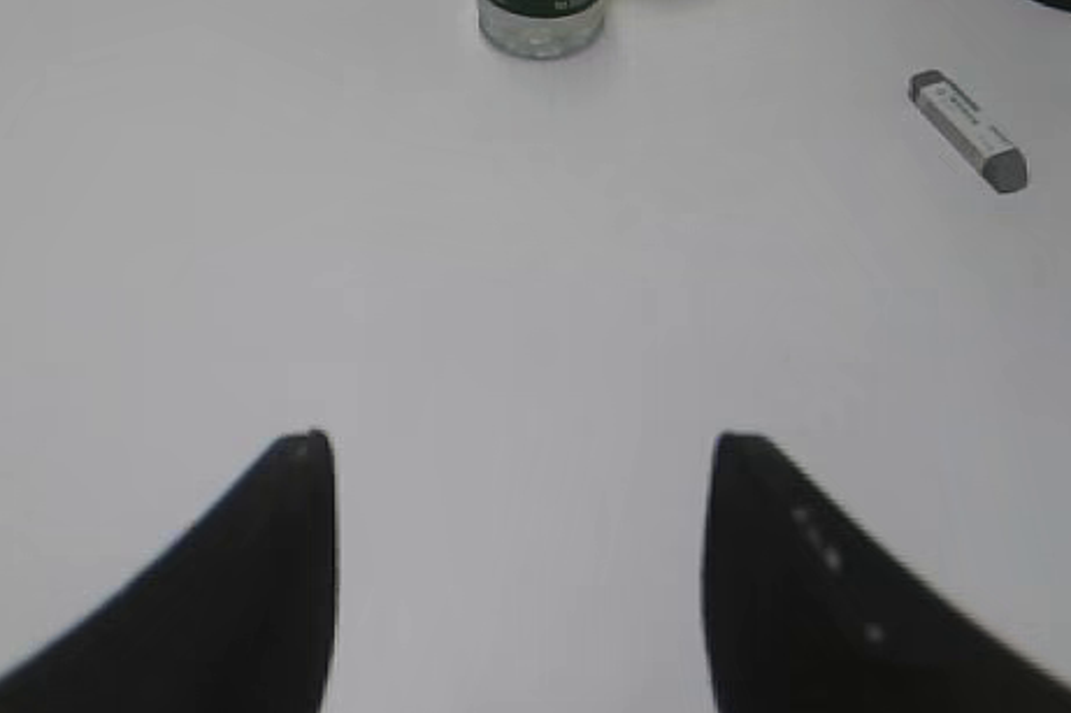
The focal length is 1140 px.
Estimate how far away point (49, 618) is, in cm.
34.5
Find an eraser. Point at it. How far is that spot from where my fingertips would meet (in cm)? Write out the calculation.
Where the fingertips would meet: at (514, 509), depth: about 12.0 cm
Eraser: at (953, 112), depth: about 48.9 cm
Ahead = object depth - fingertip depth = 48.9 - 12.0 = 36.9 cm
Right of the fingertips: about 19.4 cm
Down from the fingertips: about -7.3 cm
Distance = sqrt(ahead^2 + right^2 + down^2) = sqrt(36.9^2 + 19.4^2 + (-7.3)^2) = 42.3 cm
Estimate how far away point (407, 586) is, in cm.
35.4
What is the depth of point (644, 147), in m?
0.483
